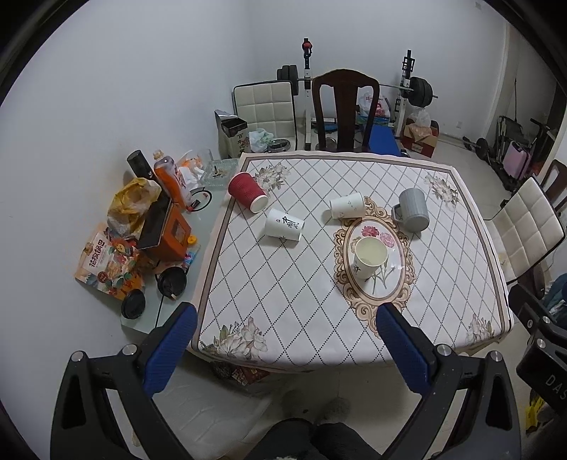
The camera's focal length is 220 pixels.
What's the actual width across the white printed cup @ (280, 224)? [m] Approximately 0.061 meters.
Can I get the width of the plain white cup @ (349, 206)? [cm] Approximately 5.7 centimeters.
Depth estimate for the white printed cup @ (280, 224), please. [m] Approximately 0.527 meters.
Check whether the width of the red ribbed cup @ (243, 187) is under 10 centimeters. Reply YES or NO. YES.
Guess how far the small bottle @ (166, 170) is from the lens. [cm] Approximately 54.5 centimeters.
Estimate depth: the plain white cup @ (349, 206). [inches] Approximately 21.4 inches.
